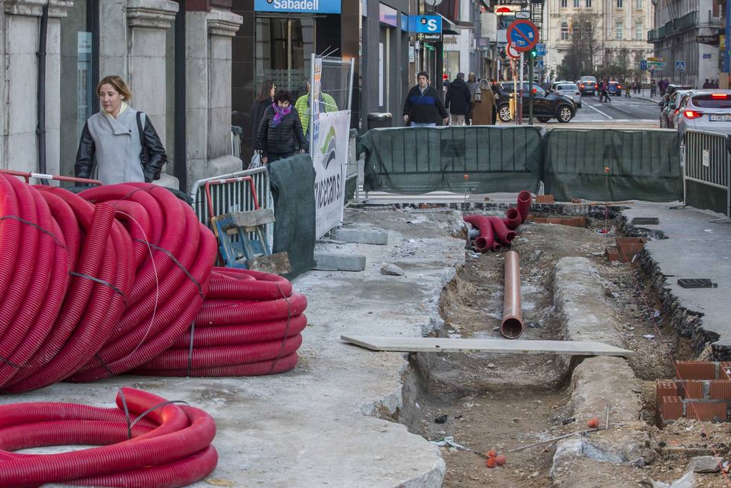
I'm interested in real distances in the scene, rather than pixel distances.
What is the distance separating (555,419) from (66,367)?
320 centimetres

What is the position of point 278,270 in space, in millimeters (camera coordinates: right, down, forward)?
(-732, 226, 11104)

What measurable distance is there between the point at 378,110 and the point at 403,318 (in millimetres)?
24080

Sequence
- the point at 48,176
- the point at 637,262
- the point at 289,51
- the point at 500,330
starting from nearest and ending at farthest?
1. the point at 48,176
2. the point at 500,330
3. the point at 637,262
4. the point at 289,51

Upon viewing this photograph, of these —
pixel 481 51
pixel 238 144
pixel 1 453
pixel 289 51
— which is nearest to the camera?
pixel 1 453

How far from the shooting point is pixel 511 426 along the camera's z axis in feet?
28.2

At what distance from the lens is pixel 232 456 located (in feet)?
20.5

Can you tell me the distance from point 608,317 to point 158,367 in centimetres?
491

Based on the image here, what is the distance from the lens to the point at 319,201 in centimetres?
1438

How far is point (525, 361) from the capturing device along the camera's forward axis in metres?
10.5

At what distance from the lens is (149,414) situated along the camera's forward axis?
20.7 feet

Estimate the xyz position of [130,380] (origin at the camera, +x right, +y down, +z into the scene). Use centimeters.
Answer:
(-139, 80, 776)

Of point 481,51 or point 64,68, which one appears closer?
point 64,68

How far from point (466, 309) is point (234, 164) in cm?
533

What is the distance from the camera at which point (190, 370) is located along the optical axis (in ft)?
25.9

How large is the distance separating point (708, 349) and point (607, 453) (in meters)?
2.94

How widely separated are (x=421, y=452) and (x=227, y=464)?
3.23ft

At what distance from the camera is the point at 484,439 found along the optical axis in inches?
323

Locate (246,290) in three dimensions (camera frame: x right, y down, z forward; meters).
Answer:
(-0.73, 0.29, 8.11)

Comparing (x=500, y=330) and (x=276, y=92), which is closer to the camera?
(x=500, y=330)

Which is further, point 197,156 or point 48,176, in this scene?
point 197,156

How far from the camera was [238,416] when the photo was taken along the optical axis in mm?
7051

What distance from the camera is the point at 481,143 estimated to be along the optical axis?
864 inches
